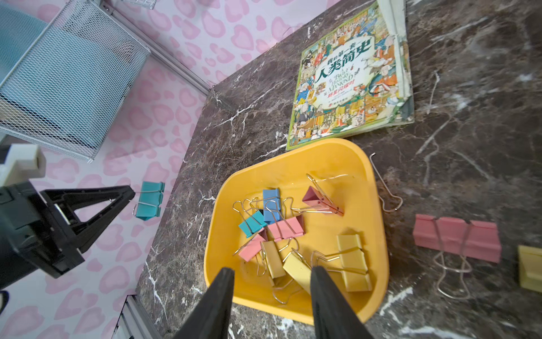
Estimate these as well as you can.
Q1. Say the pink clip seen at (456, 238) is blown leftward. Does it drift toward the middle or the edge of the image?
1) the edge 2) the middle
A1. 2

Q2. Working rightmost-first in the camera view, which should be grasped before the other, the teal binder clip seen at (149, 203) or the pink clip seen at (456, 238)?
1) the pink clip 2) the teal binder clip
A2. 1

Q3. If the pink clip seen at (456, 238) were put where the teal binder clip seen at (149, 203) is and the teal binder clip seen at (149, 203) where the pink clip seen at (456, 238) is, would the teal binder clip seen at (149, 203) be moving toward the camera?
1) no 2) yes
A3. 2

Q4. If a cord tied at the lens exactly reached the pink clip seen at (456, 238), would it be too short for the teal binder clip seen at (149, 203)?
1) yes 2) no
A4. 1

